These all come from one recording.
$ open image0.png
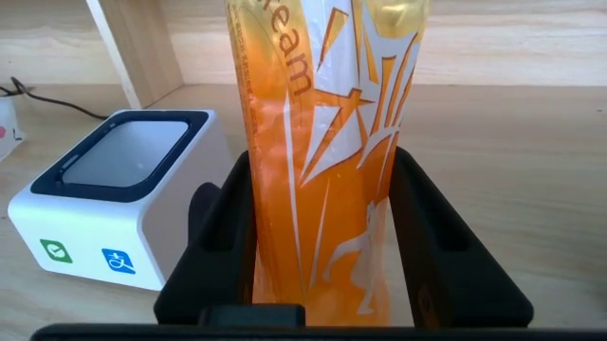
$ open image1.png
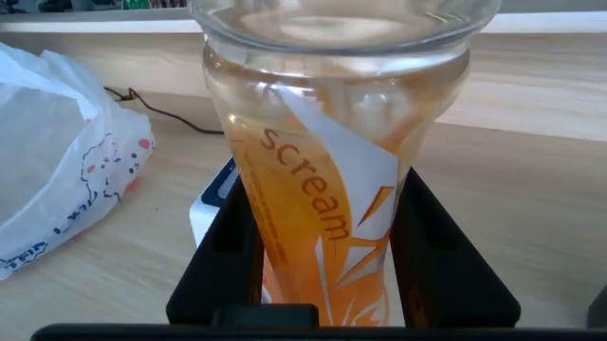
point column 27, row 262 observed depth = 31.3 cm
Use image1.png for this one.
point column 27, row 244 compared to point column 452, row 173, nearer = point column 27, row 244
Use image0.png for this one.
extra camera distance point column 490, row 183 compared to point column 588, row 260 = 6.2 cm
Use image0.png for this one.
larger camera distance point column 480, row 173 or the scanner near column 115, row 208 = point column 480, row 173
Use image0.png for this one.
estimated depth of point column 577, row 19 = 33.5 cm
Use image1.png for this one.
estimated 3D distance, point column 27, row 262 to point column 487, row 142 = 58.1 cm
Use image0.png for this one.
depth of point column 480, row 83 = 39.8 cm
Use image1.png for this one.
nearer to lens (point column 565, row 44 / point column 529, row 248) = point column 529, row 248
